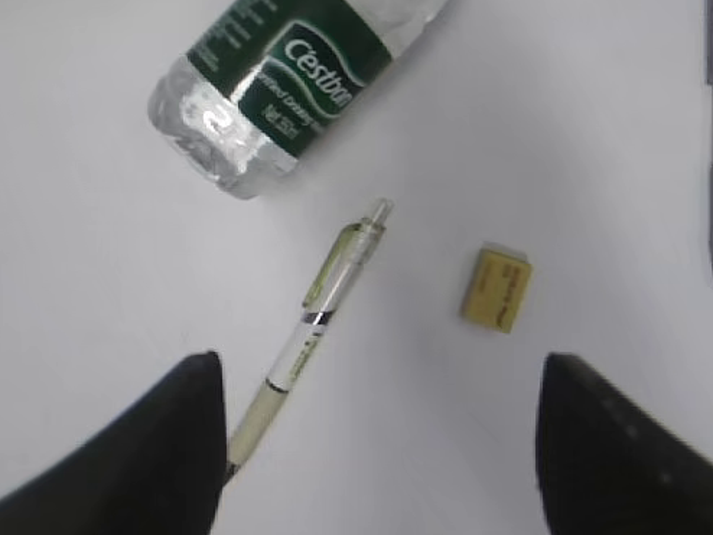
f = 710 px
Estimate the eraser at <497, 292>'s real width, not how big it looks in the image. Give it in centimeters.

Approx. 2.3 centimetres.

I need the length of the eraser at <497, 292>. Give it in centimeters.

Approx. 3.4 centimetres.

